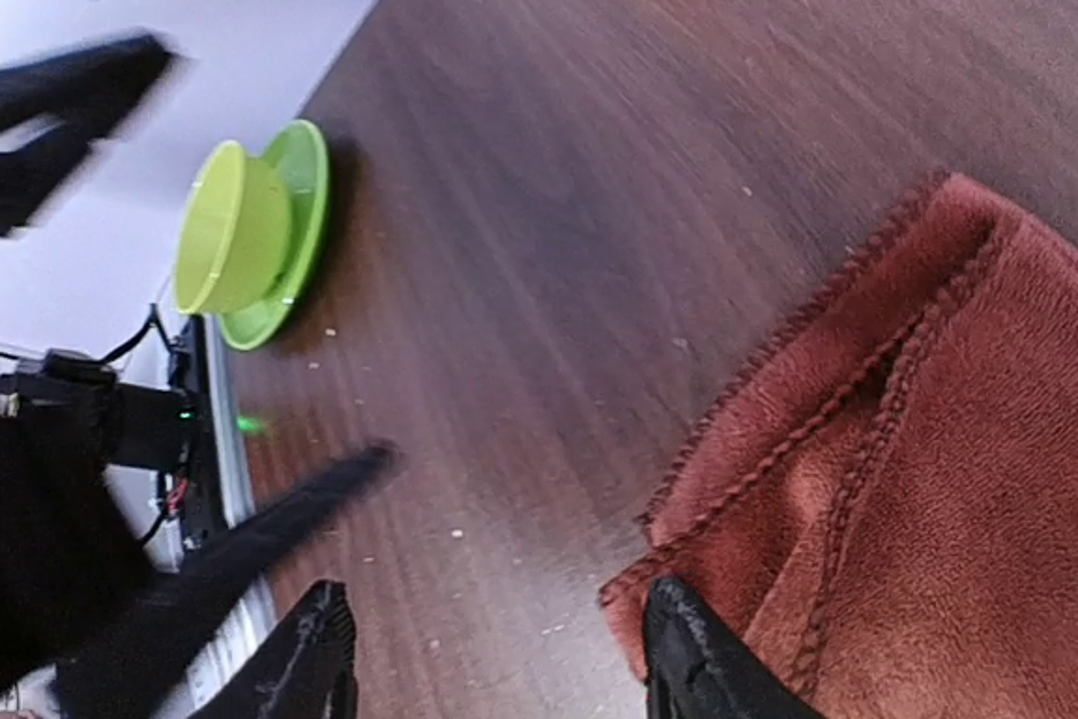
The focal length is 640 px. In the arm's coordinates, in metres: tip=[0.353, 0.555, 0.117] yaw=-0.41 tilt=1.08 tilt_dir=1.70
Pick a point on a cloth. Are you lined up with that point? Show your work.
Cloth: pixel (867, 508)
Spot straight below the gripper: (731, 572)
Gap right in the picture ~ 0.044 m
Gap up in the picture ~ 0.012 m
Picture right, in the arm's axes = (cos(yaw), sin(yaw)) = (cos(-0.41), sin(-0.41)) = (0.917, -0.399)
Picture up, in the arm's axes = (-sin(yaw), cos(yaw)) = (0.399, 0.917)
Move = gap right * picture right + gap up * picture up = 0.044 * (0.917, -0.399) + 0.012 * (0.399, 0.917) = (0.045, -0.007) m
Target = tip + move = (0.353, 0.555) + (0.045, -0.007) = (0.398, 0.548) m
Distance to move = sqrt(0.045**2 + (-0.007)**2) = 0.046 m
Lined up (within 0.02 m)? 0.046 >= 0.02, so no
